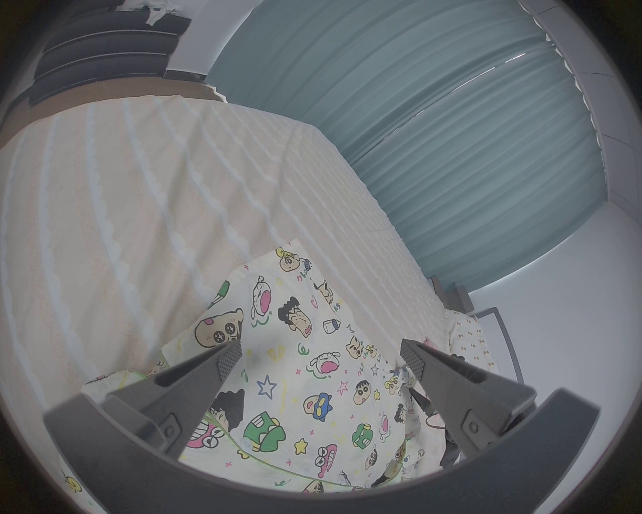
Which is farther away in this picture, the point at (x=450, y=211) or the point at (x=470, y=279)?
The point at (x=470, y=279)
Give me the depth of the point at (x=184, y=242).
16.7 cm
The point at (x=342, y=236) — depth?
46.5 cm
Estimate how far from the lens the point at (x=226, y=311) is.
16.4 cm
How far is the point at (x=462, y=171) from me, looking through this camera?
92.9 cm
i need the depth for the point at (x=185, y=217)
17.8 cm
